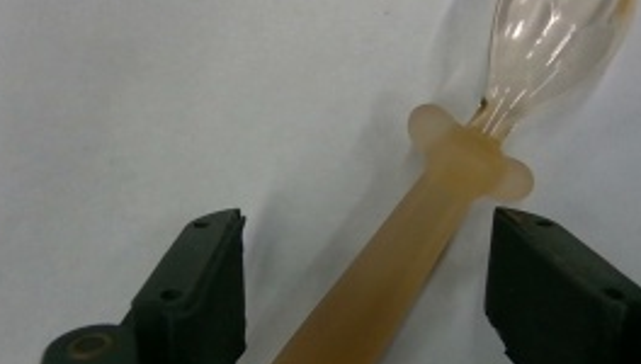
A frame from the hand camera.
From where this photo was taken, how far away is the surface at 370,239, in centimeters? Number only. 11.3
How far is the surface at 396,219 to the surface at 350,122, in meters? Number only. 0.023
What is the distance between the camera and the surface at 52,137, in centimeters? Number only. 11.7
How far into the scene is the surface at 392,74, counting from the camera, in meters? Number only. 0.114
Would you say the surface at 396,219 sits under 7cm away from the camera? No
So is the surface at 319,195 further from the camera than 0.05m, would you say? Yes
